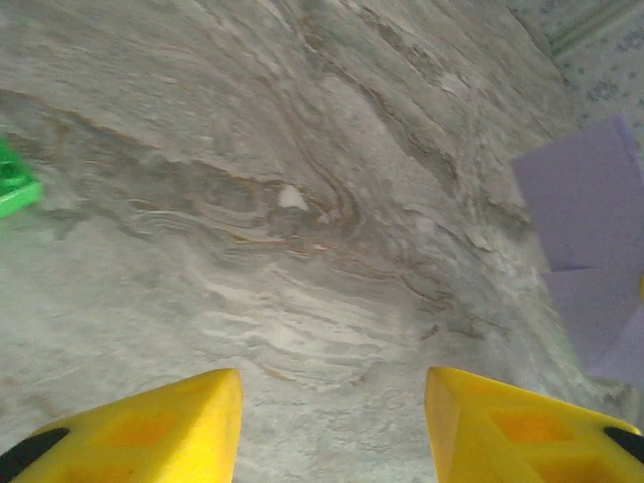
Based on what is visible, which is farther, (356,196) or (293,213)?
(356,196)

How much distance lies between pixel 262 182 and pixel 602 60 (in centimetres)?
74.5

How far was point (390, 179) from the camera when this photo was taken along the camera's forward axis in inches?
13.15

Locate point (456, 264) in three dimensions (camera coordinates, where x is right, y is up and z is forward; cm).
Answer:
(11.5, -2.0, 35.1)

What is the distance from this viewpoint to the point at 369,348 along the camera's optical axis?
0.878 feet

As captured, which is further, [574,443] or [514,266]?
[514,266]

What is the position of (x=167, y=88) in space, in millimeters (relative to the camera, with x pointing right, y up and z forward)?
(-97, 93, 237)

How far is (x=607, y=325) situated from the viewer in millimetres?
278

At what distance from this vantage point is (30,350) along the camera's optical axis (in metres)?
0.164

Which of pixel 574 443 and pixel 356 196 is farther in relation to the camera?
pixel 356 196

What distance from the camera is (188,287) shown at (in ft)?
0.688

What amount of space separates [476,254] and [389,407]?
0.588 feet

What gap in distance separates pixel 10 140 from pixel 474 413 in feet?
0.725

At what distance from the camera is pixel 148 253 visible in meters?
0.203

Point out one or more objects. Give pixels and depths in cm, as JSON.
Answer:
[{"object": "small green block", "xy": [14, 186], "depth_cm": 16.1}]

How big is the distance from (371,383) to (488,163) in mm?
298

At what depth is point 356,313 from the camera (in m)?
0.270

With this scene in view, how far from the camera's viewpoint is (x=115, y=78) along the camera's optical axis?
220mm
